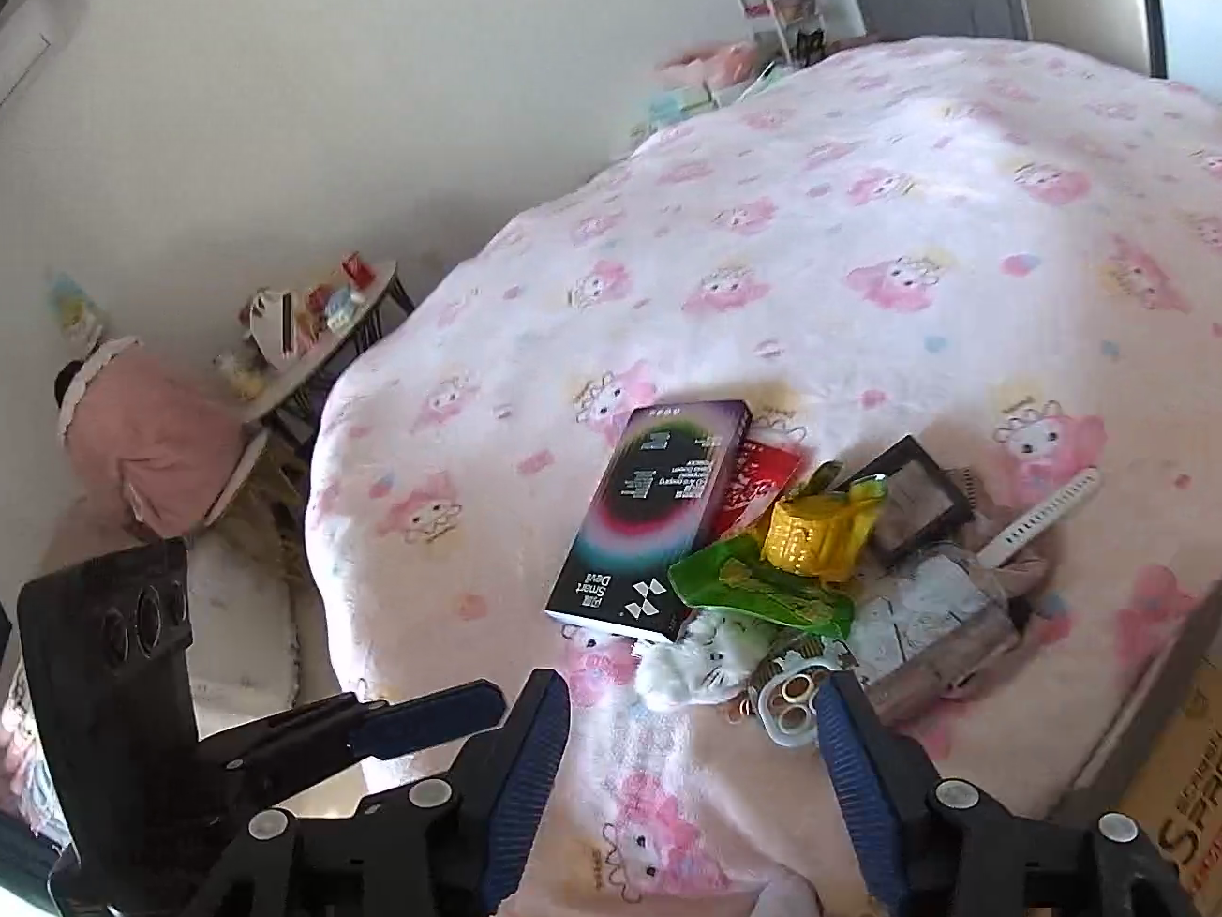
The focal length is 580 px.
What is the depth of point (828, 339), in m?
0.443
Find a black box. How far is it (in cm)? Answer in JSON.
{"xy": [657, 518], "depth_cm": 38.9}
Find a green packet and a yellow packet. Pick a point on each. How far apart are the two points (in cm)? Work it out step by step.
Green packet: at (760, 589), depth ≈ 33.7 cm
Yellow packet: at (807, 533), depth ≈ 33.6 cm
Offset across the image ≈ 4.3 cm
Depth offset = 33.7 - 33.6 = 0.1 cm
Straight-line distance = √(offset across the image² + depth offset²) = √(4.3² + 0.1²) = 4.3 cm
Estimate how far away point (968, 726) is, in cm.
26.8
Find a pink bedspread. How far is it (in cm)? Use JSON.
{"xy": [933, 247], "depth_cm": 45.6}
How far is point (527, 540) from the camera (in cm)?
42.7
